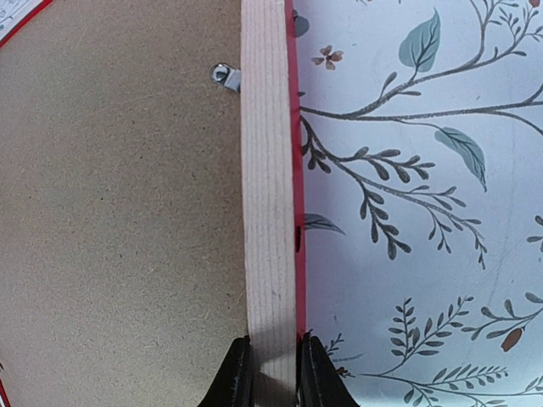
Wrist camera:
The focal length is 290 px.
Along the camera's viewing axis, pixel (x=306, y=182) is 0.102 metres out.
The distance between the lens and pixel (x=427, y=287) is 0.090 metres.
The distance of pixel (x=296, y=49) from pixel (x=266, y=342) is about 0.105 metres.
